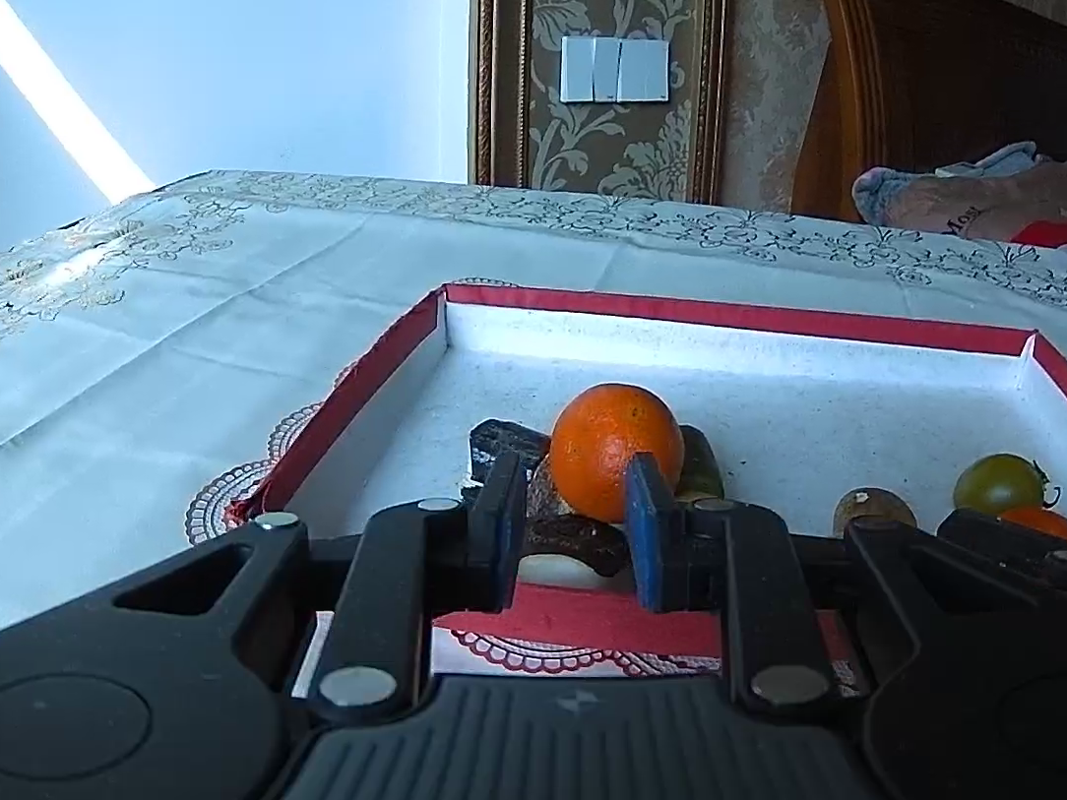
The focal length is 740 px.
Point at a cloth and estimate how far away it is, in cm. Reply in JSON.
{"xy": [44, 421], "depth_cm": 27.6}
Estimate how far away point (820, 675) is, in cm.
6.0
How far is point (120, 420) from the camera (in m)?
0.287
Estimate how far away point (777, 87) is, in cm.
122.2
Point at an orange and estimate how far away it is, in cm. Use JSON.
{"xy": [613, 421], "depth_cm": 21.6}
